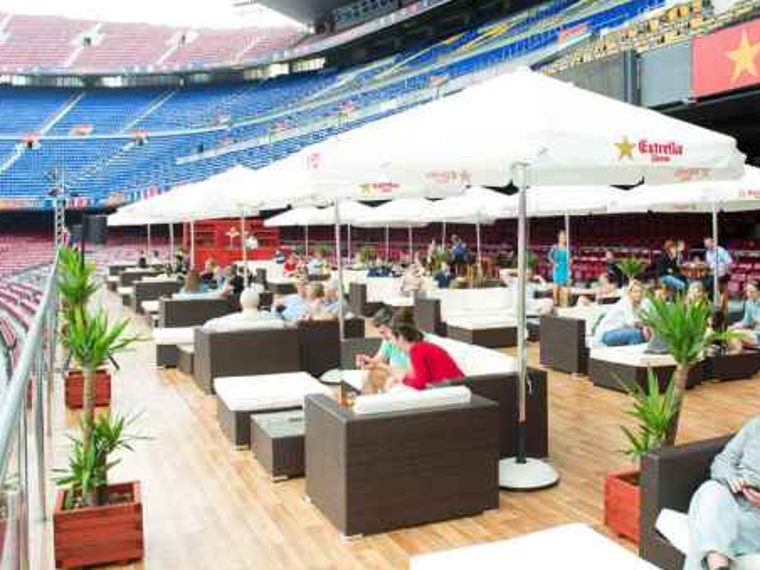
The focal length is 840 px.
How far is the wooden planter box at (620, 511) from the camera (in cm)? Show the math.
Edge pixels: (634, 471), (634, 543)
Actual size: about 37.1 cm
Size in the image = 543 - 471 = 72 px
Depth = focal length * actual size / size in the image = 840 * 37.1 / 72 = 432.8 cm
